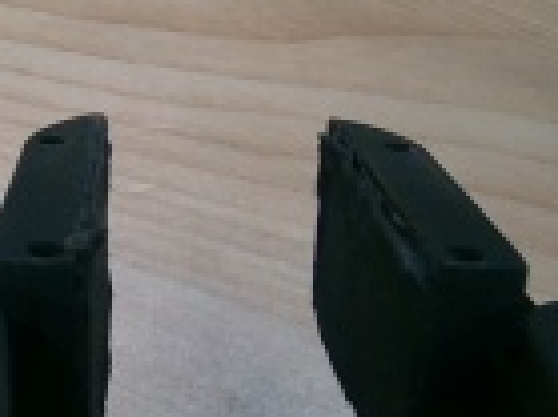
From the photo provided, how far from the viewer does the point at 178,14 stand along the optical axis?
0.19 metres

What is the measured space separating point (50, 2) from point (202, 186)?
0.197ft

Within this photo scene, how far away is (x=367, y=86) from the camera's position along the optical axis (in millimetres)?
182

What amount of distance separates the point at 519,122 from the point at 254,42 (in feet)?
0.18

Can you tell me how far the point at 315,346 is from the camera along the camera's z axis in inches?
5.75

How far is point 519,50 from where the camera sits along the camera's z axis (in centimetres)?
19.4

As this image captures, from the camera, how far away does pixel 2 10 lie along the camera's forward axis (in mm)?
182

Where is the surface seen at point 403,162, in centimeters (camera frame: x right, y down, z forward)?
(1.1, -0.5, 8.6)

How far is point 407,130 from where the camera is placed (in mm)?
177

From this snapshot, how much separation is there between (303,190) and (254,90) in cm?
2.6

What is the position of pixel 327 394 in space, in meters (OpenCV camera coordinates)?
(0.007, 0.029, 0.141)

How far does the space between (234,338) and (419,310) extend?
0.08m

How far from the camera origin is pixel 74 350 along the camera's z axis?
7.5cm

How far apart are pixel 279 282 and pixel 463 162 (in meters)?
0.05

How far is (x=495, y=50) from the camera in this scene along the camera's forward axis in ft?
0.64

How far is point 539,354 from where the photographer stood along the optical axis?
0.220 ft

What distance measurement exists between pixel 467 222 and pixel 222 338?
0.08 meters

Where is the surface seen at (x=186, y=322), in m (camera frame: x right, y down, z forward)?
(-0.016, 0.019, 0.145)
